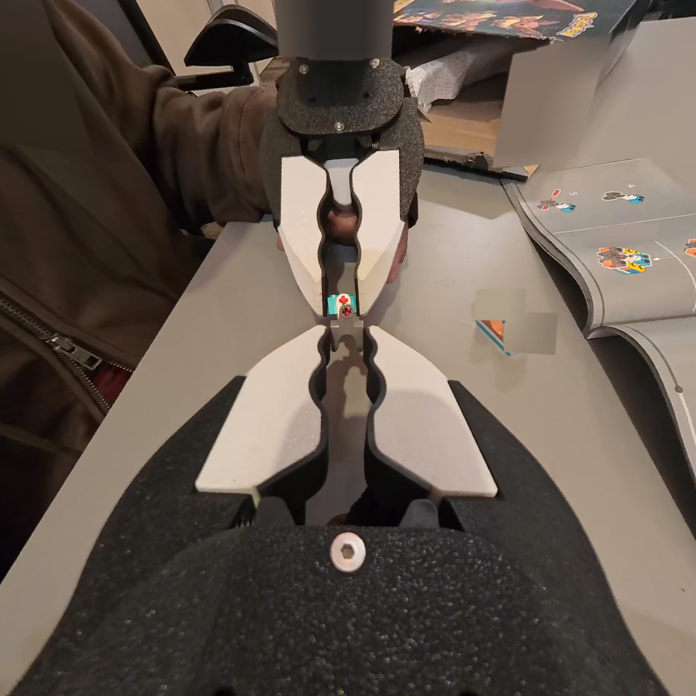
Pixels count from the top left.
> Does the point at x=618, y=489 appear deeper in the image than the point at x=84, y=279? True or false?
false
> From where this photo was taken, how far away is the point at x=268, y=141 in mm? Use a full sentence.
In camera coordinates, the point at x=268, y=141 has a depth of 169 mm.
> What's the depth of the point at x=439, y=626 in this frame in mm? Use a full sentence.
Along the camera's viewing axis, the point at x=439, y=626 is 42 mm out.
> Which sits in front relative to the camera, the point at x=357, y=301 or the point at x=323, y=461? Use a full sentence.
Looking at the point at x=357, y=301 and the point at x=323, y=461, what sits nearer the lens is the point at x=323, y=461.
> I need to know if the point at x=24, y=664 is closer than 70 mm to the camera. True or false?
false
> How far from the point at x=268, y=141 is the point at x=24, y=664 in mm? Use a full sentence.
The Euclidean distance from the point at x=24, y=664 to the point at x=268, y=141 measures 301 mm.
